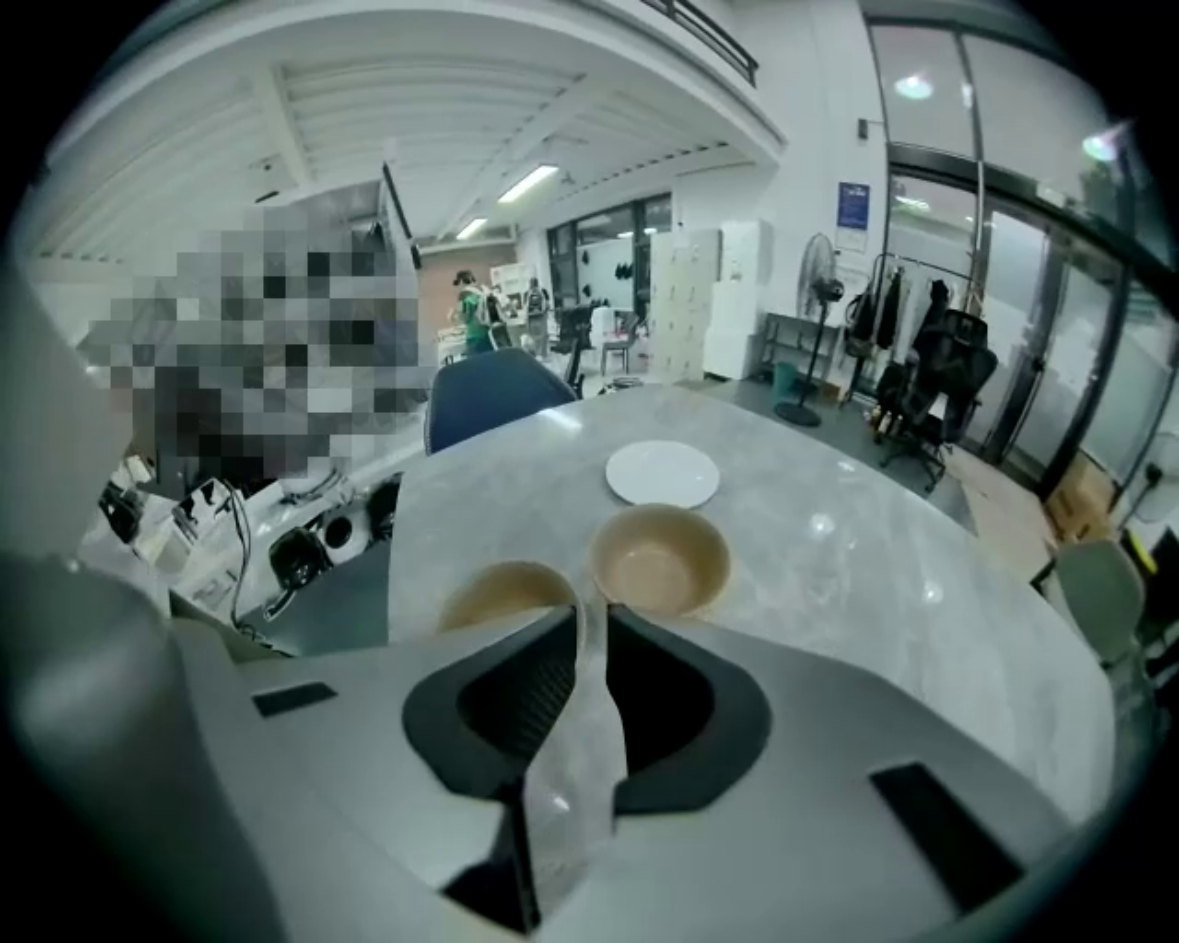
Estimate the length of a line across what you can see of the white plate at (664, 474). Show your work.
Actual size ≈ 15.2 cm
Edges: (607, 468), (719, 478)
Apparent size = √((719 - 607)² + (478 - 468)²) = 112 px
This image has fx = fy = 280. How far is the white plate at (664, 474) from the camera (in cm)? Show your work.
Depth = focal length × actual size / apparent size = 280 × 15.2 / 112 = 38.0 cm
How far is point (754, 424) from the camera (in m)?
0.48
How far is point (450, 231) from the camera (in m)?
3.79
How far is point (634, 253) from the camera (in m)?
3.76
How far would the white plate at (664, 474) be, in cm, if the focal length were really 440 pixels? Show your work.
Depth = focal length × actual size / apparent size = 440 × 15.2 / 112 = 59.7 cm
